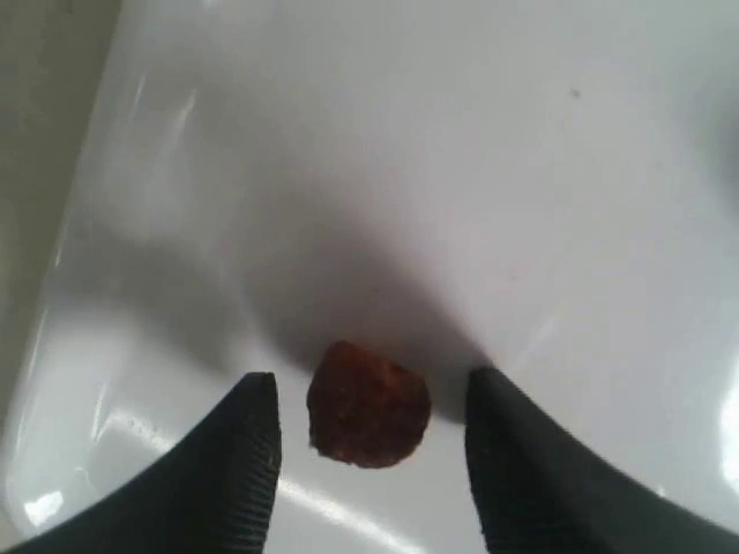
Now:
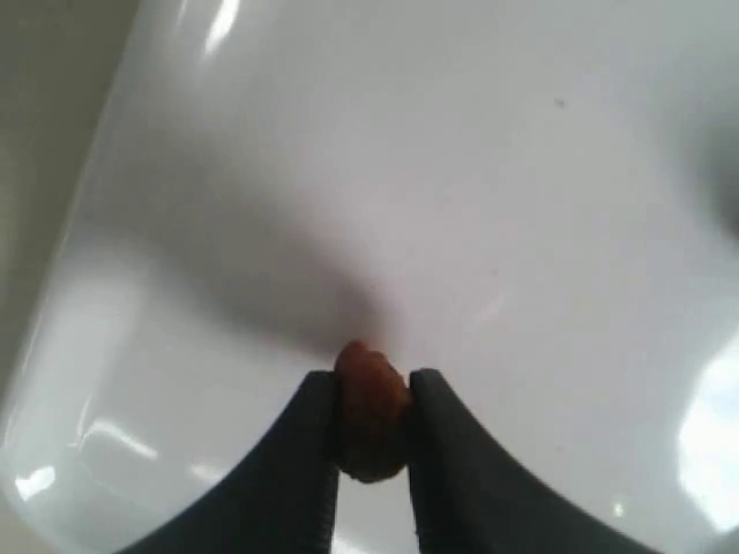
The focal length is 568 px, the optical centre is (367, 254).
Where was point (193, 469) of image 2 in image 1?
hidden
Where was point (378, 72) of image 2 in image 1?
[383, 66]
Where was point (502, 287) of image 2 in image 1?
[529, 291]
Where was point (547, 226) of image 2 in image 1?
[576, 224]
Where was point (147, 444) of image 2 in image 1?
hidden
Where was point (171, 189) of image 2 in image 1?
[172, 201]
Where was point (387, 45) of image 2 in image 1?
[392, 36]
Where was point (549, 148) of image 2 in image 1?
[574, 139]
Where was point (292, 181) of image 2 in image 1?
[298, 188]
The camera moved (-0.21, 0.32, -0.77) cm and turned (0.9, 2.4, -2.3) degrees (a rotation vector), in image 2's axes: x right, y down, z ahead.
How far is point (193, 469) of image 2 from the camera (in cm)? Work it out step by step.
Match in image 1: hidden, so can't triangulate
Estimated depth ≈ 15.4 cm
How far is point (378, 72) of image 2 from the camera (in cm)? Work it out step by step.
Match in image 1: (383, 66)
Lens distortion: small
With the camera's turn undone = (383, 66) rotated by (-0.9, -2.4, 2.3) degrees = (366, 76)
Disparity in x = 366 − 378 = -12 px
Pixels from centre = 366 − 367 = -1 px
Depth = (focal length × move right − pixels from centre × move ahead) ÷ disparity = (568 × (-0.21) − (-1) × (-0.77)) ÷ (-12) = (-119.28 − 0.77) ÷ (-12) = -120.05 ÷ (-12) = 10.0 cm
